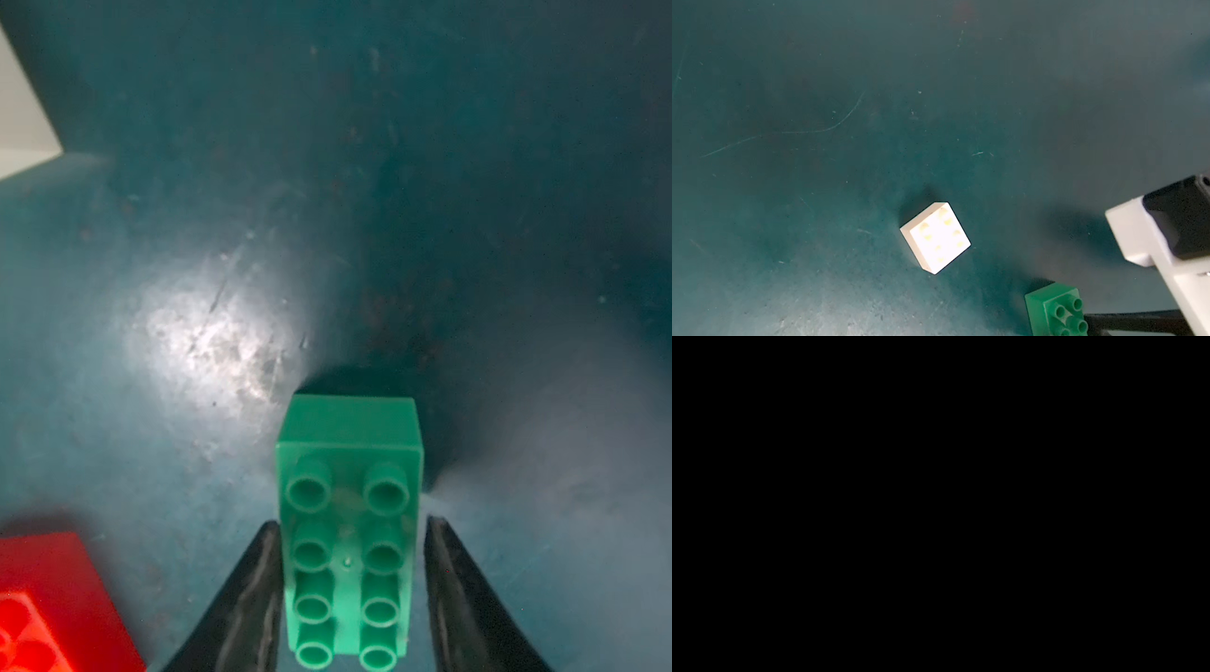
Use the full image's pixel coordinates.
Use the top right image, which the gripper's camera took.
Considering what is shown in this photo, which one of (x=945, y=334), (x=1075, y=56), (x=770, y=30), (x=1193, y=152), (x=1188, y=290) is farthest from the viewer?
(x=1193, y=152)

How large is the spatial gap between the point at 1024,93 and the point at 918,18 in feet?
0.315

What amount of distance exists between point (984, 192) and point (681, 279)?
203mm

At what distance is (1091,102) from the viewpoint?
0.966 feet

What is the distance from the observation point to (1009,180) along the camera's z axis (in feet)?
0.827

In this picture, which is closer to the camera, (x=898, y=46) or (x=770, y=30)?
(x=770, y=30)

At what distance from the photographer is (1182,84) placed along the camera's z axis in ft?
1.121

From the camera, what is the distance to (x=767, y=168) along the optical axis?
17.6 centimetres

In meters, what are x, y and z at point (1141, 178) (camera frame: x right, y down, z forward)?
(0.163, 0.011, 0.310)

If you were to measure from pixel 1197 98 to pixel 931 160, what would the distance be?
26.8 centimetres

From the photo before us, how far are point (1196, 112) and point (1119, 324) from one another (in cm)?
22.2

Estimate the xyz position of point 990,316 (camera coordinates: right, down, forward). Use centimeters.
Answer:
(3.4, 10.1, 23.3)

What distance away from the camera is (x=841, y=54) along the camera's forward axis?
8.08 inches

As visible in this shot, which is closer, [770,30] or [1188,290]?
[1188,290]

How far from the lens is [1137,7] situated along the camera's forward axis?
0.326 meters

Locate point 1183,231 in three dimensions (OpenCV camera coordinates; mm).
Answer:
(102, 27, 160)

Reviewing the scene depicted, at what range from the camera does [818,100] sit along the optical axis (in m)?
0.195

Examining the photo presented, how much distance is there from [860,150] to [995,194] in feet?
0.345

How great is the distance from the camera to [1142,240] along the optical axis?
6.62 inches

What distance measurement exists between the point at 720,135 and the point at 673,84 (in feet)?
0.120

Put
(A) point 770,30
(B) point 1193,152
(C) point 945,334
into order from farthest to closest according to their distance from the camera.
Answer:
(B) point 1193,152 > (C) point 945,334 > (A) point 770,30

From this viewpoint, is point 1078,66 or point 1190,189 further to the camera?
point 1078,66

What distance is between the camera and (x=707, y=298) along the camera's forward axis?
15.3 cm
